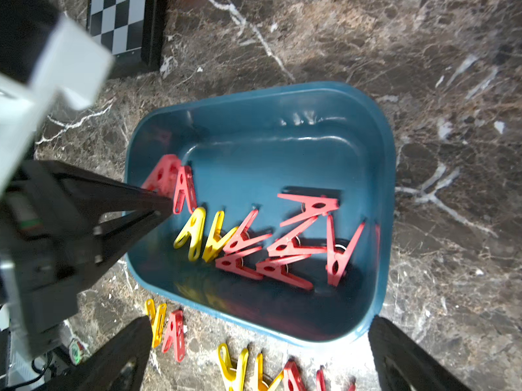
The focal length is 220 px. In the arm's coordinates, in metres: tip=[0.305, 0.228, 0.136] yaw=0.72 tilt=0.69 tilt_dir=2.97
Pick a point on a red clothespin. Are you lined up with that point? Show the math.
Red clothespin: pixel (319, 205)
Spot straight below the gripper: (320, 267)
Gap right in the picture ≈ 0.002 m
Gap up in the picture ≈ 0.053 m
Picture right, in the arm's axes = (cos(yaw), sin(yaw)) = (cos(0.72), sin(0.72)) = (0.752, 0.659)
Picture up, in the arm's axes = (-sin(yaw), cos(yaw)) = (-0.659, 0.752)
Move = gap right * picture right + gap up * picture up = 0.002 * (0.752, 0.659) + 0.053 * (-0.659, 0.752) = (-0.033, 0.041) m
New position = tip + move = (0.305, 0.228) + (-0.033, 0.041) = (0.272, 0.269) m
Length of the move = sqrt((-0.033)^2 + 0.041^2) = 0.053 m
Lined up (within 0.02 m)? 0.053 >= 0.02, so no
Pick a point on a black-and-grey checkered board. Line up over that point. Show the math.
Black-and-grey checkered board: pixel (117, 17)
Spot straight below the gripper: (320, 267)
Gap right in the picture ≈ -0.265 m
Gap up in the picture ≈ 0.297 m
Picture right, in the arm's axes = (cos(yaw), sin(yaw)) = (cos(0.72), sin(0.72)) = (0.752, 0.659)
Picture up, in the arm's axes = (-sin(yaw), cos(yaw)) = (-0.659, 0.752)
Move = gap right * picture right + gap up * picture up = -0.265 * (0.752, 0.659) + 0.297 * (-0.659, 0.752) = (-0.395, 0.049) m
New position = tip + move = (0.305, 0.228) + (-0.395, 0.049) = (-0.090, 0.277) m
Length of the move = sqrt((-0.395)^2 + 0.049^2) = 0.398 m
Lined up before moving (within 0.02 m)? 0.398 >= 0.02, so no
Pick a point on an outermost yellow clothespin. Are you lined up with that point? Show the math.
Outermost yellow clothespin: pixel (232, 375)
Spot straight below the gripper: (320, 267)
Gap right in the picture ≈ -0.091 m
Gap up in the picture ≈ -0.118 m
Picture right, in the arm's axes = (cos(yaw), sin(yaw)) = (cos(0.72), sin(0.72)) = (0.752, 0.659)
Picture up, in the arm's axes = (-sin(yaw), cos(yaw)) = (-0.659, 0.752)
Move = gap right * picture right + gap up * picture up = -0.091 * (0.752, 0.659) + (-0.118) * (-0.659, 0.752) = (0.009, -0.149) m
New position = tip + move = (0.305, 0.228) + (0.009, -0.149) = (0.314, 0.079) m
Length of the move = sqrt(0.009^2 + (-0.149)^2) = 0.149 m
Lined up (within 0.02 m)? 0.149 >= 0.02, so no
